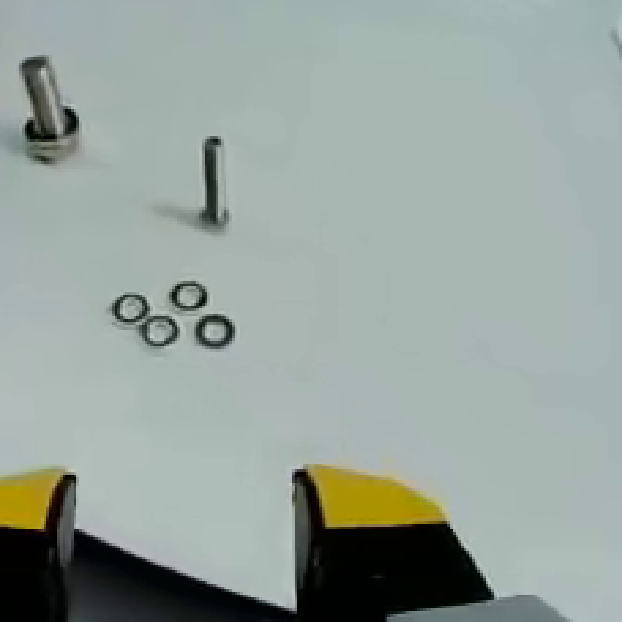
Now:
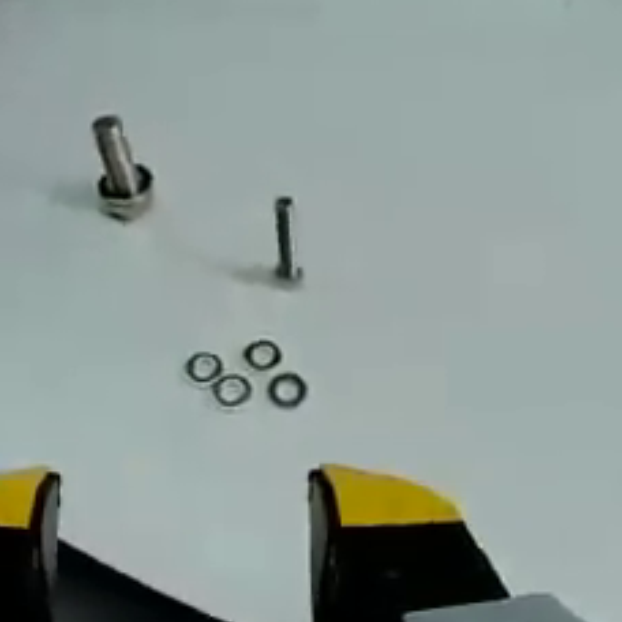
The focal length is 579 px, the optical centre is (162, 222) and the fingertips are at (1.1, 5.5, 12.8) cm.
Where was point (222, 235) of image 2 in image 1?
[149, 176]
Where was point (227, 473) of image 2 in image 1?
[158, 415]
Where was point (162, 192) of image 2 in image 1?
[88, 134]
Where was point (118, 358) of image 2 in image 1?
[44, 300]
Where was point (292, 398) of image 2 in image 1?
[220, 339]
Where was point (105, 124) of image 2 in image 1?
[33, 65]
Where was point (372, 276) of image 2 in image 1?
[300, 222]
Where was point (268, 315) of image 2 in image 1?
[195, 256]
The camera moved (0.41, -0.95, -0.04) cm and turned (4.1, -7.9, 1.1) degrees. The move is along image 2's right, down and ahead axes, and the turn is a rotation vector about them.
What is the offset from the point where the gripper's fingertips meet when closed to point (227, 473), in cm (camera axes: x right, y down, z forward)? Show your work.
Same point in image 1: (158, 415)
Lens distortion: too large to triangulate
Depth: about 24.7 cm
Right of the camera: about 3.0 cm
Down from the camera: about 11.5 cm
From the fingertips = (right, down, depth) - fingertips = (3.0, 11.5, 24.7) - (1.1, 5.5, 12.8) = (1.9, 6.0, 11.9) cm
Is that point where the fingertips would close? no
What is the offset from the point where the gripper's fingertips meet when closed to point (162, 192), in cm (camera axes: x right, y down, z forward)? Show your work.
Same point in image 1: (88, 134)
Lens distortion: too large to triangulate
Depth: about 38.4 cm
Right of the camera = (x - centre x) * depth / focal length = (162 - 162) * 38.4 / 579 = 0.0 cm
Down from the camera = (y - centre y) * depth / focal length = (192 - 222) * 38.4 / 579 = -2.0 cm
From the fingertips = (right, down, depth) - fingertips = (0.0, -2.0, 38.4) - (1.1, 5.5, 12.8) = (-1.1, -7.5, 25.6) cm
Is that point where the fingertips would close? no
